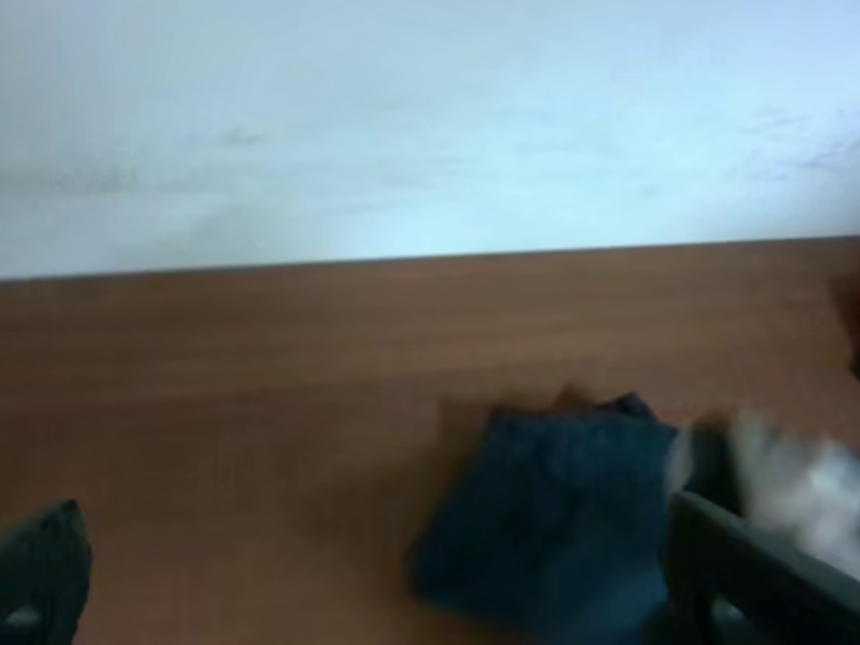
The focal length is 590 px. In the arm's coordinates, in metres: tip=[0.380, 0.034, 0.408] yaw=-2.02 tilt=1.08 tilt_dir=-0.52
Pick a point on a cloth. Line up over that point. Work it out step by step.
Cloth: at (532, 556)
Where the gripper would land: below the image
Gap right in the image ≈ 0.183 m
Gap up in the image ≈ 0.097 m
Image right, in the arm's axes = (cos(yaw), sin(yaw)) = (cos(-2.02), sin(-2.02)) = (-0.434, -0.901)
Image up, in the arm's axes = (-sin(yaw), cos(yaw)) = (0.901, -0.434)
Move = gap right × image right + gap up × image up = 0.183 × (-0.434, -0.901) + 0.097 × (0.901, -0.434) = (0.008, -0.207) m
Goal = tip + move = (0.380, 0.034) + (0.008, -0.207) = (0.388, -0.173) m
Length of the move = √(0.008² + (-0.207)²) = 0.207 m
Lined up already (within 0.02 m)? 0.207 ≥ 0.02, so no
